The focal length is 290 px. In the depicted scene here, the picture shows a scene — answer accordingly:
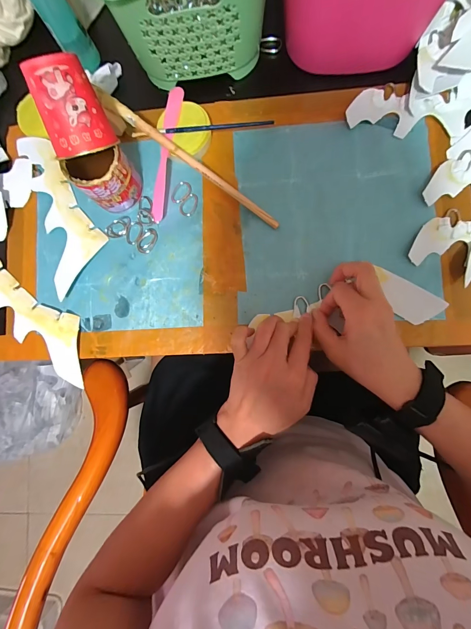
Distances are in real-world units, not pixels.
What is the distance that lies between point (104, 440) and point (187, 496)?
197 millimetres

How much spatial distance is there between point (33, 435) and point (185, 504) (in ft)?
3.311

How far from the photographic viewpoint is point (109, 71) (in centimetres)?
36.4

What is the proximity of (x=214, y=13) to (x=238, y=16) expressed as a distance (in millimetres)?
26

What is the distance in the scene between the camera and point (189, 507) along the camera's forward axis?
0.284 metres

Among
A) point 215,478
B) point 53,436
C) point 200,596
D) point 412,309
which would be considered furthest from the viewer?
point 53,436

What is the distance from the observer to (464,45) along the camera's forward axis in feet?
1.011

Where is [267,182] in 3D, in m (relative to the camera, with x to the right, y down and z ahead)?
(0.039, -0.164, 0.363)

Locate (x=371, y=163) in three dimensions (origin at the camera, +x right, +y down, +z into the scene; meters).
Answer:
(0.163, -0.182, 0.351)

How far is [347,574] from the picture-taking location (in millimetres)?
189

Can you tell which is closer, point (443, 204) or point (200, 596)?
point (200, 596)

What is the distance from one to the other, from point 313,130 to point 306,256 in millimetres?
157

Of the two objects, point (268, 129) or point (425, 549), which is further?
point (268, 129)

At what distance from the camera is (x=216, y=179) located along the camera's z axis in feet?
1.129

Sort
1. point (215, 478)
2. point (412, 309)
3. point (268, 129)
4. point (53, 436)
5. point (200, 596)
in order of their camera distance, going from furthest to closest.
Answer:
point (53, 436) → point (268, 129) → point (412, 309) → point (215, 478) → point (200, 596)

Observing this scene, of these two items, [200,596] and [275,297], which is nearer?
[200,596]

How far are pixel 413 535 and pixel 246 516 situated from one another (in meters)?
0.117

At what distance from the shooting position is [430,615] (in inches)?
6.55

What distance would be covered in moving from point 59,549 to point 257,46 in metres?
0.676

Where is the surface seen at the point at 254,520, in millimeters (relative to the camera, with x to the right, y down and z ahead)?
(14, 158, 223)

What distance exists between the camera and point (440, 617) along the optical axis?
0.165 m

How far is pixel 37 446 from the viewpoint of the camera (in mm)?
1041

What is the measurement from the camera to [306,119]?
1.189 ft
